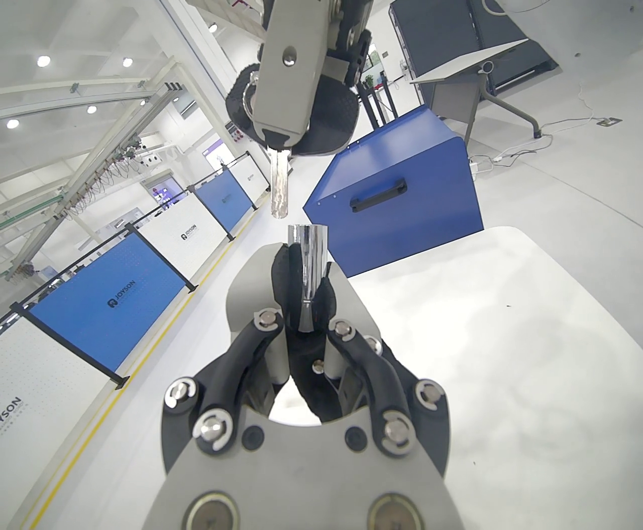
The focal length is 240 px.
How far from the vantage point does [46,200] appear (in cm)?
413.3

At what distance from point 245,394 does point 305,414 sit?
0.394 meters

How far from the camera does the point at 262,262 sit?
10.5 cm

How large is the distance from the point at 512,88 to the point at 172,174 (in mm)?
6486

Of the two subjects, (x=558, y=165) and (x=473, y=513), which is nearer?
(x=473, y=513)

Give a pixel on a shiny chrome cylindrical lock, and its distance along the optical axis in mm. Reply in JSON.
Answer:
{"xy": [307, 271], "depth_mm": 110}

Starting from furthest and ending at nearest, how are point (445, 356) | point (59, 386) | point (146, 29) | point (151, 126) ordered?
point (151, 126), point (146, 29), point (59, 386), point (445, 356)

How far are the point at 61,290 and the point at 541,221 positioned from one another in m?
4.092

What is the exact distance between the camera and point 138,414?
1.885 metres

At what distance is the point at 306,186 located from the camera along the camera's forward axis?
460.2cm

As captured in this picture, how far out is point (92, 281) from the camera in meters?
2.639

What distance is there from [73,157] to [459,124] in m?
6.632

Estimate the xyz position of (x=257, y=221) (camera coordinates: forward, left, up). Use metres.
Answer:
(4.698, 0.975, 0.938)

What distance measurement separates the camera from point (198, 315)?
2.769m

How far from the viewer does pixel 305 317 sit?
109mm

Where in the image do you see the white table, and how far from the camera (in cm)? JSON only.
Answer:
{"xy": [502, 326], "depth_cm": 36.6}

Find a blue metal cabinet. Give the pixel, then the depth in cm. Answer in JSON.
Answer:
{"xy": [397, 196], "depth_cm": 59.5}

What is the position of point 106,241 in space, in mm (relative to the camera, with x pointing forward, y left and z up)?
(2947, 2569, 349)

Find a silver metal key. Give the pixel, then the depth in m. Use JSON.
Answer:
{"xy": [280, 185], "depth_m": 0.107}

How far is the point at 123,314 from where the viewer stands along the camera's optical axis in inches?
111.14

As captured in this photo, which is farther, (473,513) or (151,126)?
(151,126)
